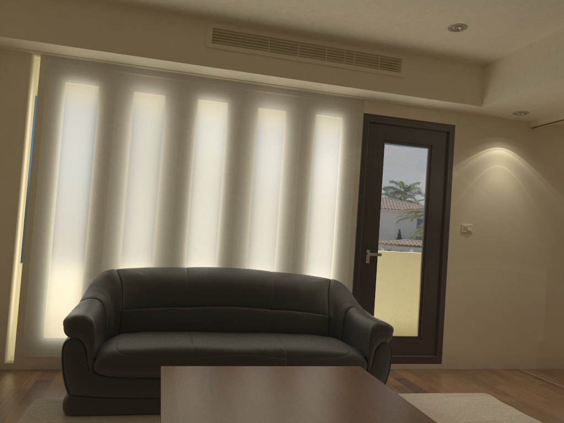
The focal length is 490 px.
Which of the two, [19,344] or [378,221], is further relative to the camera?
[378,221]

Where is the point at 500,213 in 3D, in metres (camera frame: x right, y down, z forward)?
(2.28, 0.03, 5.09)

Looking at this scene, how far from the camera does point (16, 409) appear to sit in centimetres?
317

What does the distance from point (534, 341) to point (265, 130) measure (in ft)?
11.8

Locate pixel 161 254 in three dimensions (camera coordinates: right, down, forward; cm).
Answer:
(-105, 38, 425)

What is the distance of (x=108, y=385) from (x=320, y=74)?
3.00m

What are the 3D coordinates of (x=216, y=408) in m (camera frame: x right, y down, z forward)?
(-0.29, 0.87, 2.15)

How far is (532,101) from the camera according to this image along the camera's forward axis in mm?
4436

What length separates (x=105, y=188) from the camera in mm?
4143

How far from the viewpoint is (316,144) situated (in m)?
4.61

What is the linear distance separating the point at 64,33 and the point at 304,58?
1.96 m

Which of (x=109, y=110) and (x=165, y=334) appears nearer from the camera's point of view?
(x=165, y=334)

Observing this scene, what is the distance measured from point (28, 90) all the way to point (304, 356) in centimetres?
309

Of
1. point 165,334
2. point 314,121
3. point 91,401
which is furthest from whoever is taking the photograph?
point 314,121

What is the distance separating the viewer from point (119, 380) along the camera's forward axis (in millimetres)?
3173

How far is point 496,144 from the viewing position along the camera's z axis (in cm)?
510

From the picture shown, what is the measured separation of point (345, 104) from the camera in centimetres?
468

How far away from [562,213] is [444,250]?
1474mm

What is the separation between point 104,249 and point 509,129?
4.20 metres

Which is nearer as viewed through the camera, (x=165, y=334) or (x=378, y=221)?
(x=165, y=334)

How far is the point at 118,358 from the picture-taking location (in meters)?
3.16

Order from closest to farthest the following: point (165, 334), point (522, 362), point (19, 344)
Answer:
point (165, 334) → point (19, 344) → point (522, 362)

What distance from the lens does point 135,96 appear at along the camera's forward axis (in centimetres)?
422
